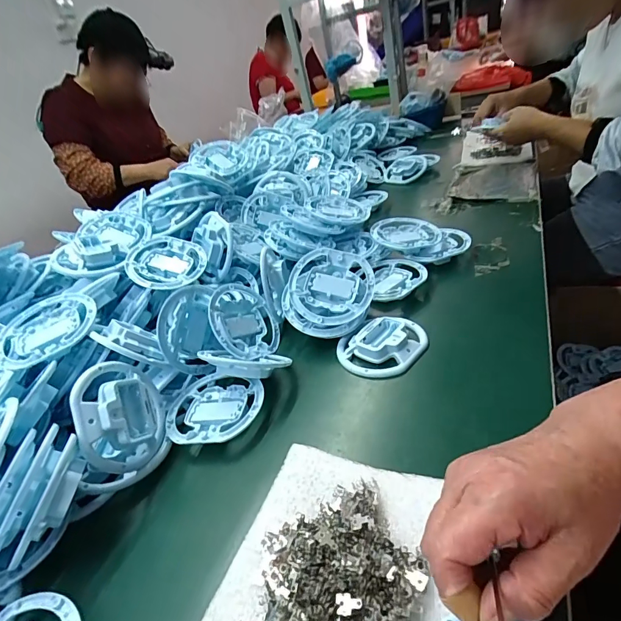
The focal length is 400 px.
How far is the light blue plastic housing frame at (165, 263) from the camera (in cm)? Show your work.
Endpoints: (125, 262), (207, 262)
Actual span ≈ 11.5 cm
Span in pixels = 207 - 125 = 82 px
Depth = focal length · actual span / span in pixels = 400 · 11.5 / 82 = 56.1 cm
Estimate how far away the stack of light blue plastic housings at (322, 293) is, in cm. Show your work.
Endpoints: (282, 293), (374, 293)
Actual span ≈ 11.5 cm
Span in pixels = 374 - 282 = 92 px
Depth = focal length · actual span / span in pixels = 400 · 11.5 / 92 = 50.0 cm
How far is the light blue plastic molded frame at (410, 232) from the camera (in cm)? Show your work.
Endpoints: (369, 232), (441, 235)
Actual span ≈ 11.3 cm
Span in pixels = √((441 - 369)² + (235 - 232)²) = 72 px
Depth = focal length · actual span / span in pixels = 400 · 11.3 / 72 = 62.8 cm
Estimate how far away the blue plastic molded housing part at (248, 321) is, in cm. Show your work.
Endpoints: (244, 285), (244, 359)
Actual span ≈ 9.3 cm
Span in pixels = 359 - 285 = 74 px
Depth = focal length · actual span / span in pixels = 400 · 9.3 / 74 = 50.3 cm
